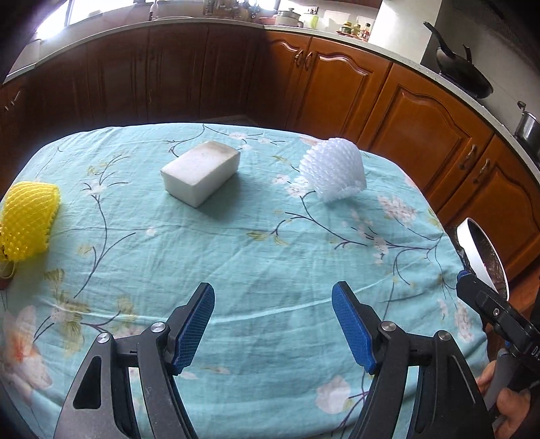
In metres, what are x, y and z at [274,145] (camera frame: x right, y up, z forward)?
(0.005, 0.142, 0.336)

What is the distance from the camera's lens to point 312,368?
139 mm

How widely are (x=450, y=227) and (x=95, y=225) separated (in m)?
0.950

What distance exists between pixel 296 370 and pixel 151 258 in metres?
0.155

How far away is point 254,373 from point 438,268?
283 mm

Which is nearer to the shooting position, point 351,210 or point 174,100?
point 351,210

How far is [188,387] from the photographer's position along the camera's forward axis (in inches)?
4.38

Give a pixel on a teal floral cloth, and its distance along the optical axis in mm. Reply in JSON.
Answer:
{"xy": [263, 243], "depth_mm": 204}

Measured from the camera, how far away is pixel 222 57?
96.2cm

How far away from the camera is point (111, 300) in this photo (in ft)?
0.434

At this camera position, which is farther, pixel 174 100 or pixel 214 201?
pixel 174 100

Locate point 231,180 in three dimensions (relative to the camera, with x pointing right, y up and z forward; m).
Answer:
(-0.049, 0.060, 0.252)

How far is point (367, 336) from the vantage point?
2.75 inches

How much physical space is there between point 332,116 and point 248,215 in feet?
2.879

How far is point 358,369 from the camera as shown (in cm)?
14.3

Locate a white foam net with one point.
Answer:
(332, 170)

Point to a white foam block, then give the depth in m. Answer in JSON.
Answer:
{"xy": [200, 172], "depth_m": 0.204}

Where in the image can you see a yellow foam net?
[28,224]

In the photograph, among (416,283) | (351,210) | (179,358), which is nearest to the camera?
(179,358)

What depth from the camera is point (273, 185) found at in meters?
0.265

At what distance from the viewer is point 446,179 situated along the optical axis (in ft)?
1.756
